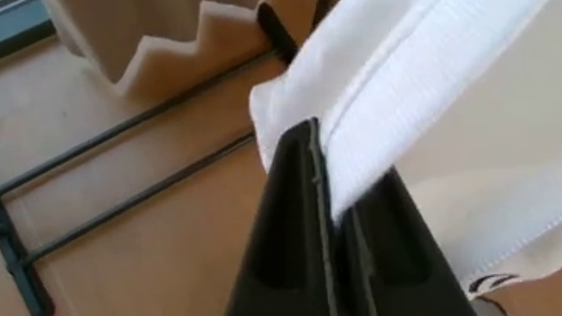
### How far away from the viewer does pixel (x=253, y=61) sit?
Its depth is about 49.2 in.

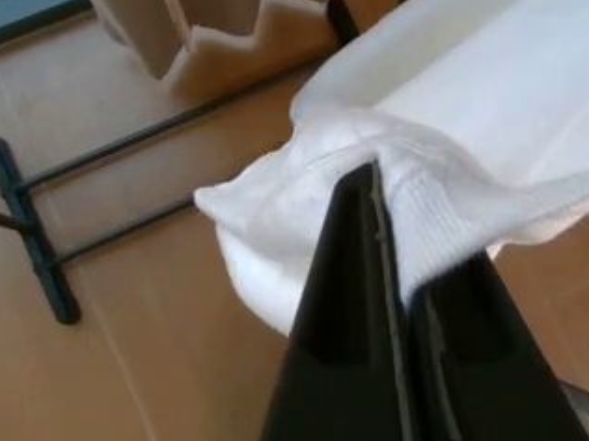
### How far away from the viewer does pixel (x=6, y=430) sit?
Its depth is about 47.6 in.

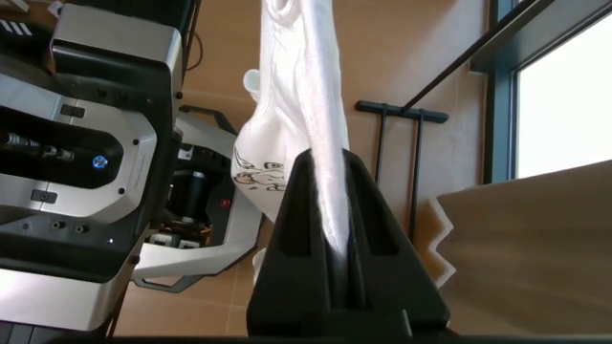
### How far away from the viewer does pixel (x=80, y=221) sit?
Its depth is about 14.6 in.

